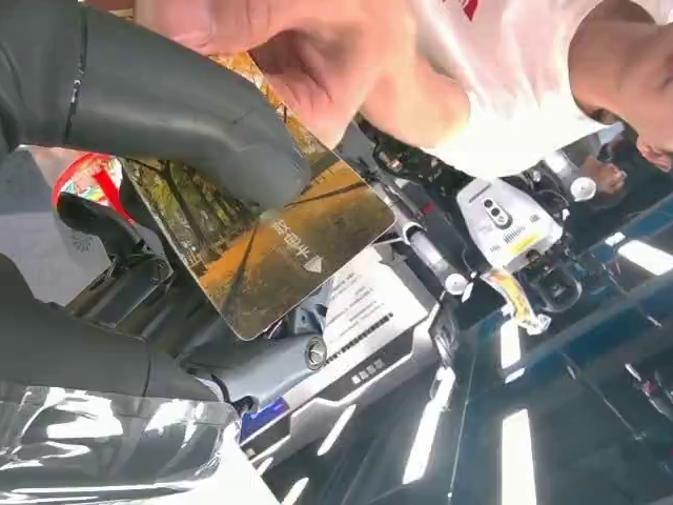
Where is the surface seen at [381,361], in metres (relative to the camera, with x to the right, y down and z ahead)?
(0.585, 1.468, 6.199)

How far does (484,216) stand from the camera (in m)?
1.824

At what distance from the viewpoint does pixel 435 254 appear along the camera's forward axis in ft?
6.370

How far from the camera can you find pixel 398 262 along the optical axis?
20.363 feet

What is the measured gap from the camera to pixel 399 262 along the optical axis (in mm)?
6213

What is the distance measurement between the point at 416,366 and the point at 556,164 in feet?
15.299

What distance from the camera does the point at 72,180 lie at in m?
0.359

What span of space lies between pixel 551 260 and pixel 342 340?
14.921 ft

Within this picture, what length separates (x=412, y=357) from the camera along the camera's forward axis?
614.0 centimetres

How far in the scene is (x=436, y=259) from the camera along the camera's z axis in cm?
194.1

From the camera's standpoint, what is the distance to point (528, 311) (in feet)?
5.988

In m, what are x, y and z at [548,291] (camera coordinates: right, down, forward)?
(0.849, 0.160, 1.917)
